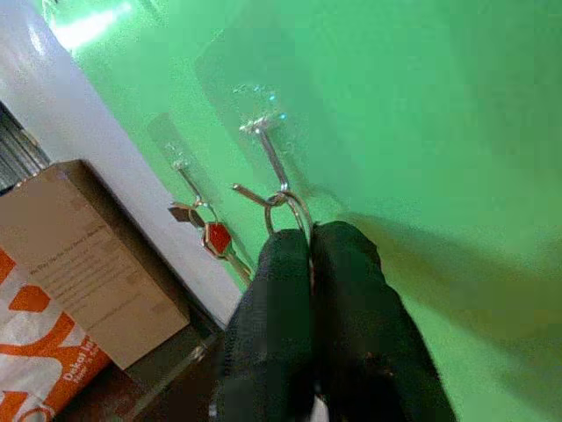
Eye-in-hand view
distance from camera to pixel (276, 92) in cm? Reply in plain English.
9.2 centimeters.
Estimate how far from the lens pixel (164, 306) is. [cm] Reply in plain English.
The camera is 70.0 centimeters from pixel (164, 306).
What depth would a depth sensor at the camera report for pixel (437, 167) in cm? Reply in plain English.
About 7.0 centimeters.
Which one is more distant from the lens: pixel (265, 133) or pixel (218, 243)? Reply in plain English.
The more distant is pixel (218, 243).
